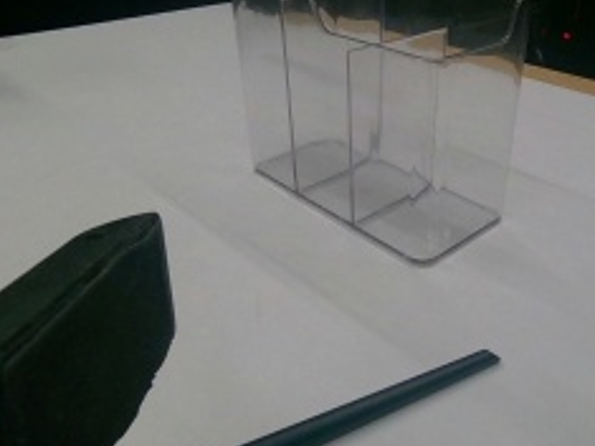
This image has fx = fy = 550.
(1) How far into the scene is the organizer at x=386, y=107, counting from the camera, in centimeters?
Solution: 20.0 cm
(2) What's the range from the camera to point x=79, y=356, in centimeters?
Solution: 6.7 cm
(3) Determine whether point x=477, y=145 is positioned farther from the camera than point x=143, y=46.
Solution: No
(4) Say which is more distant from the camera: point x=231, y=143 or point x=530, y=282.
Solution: Point x=231, y=143
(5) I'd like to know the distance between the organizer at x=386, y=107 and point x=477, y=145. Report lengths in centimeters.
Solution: 4.1 cm
